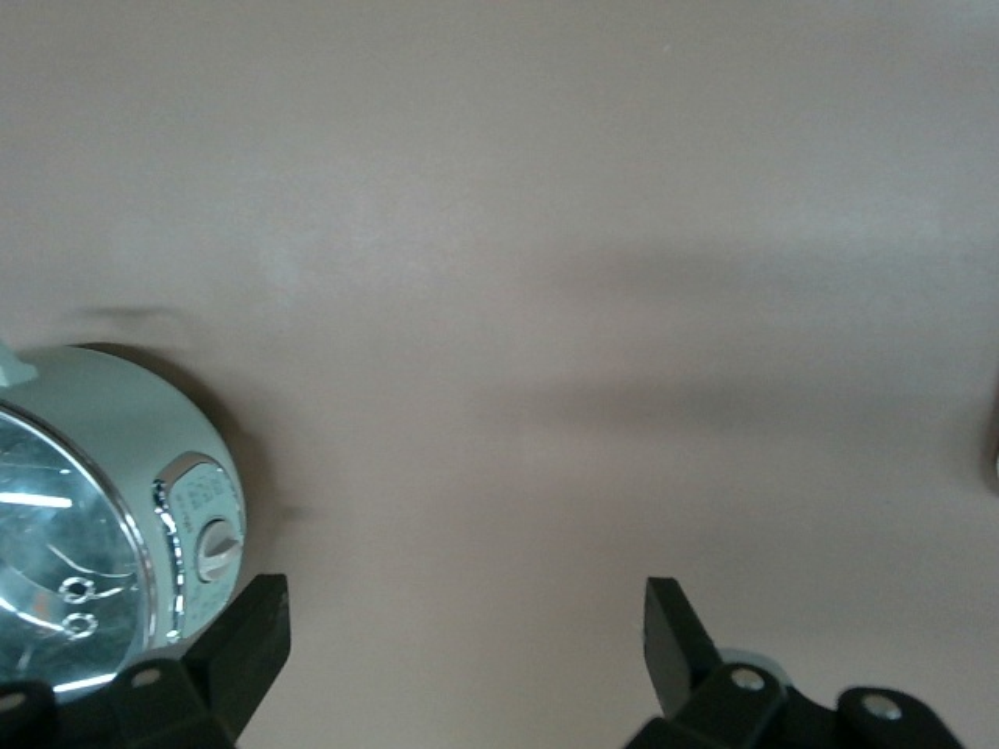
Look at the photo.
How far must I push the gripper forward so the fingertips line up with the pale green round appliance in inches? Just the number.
6.7
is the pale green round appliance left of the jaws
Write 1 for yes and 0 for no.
1
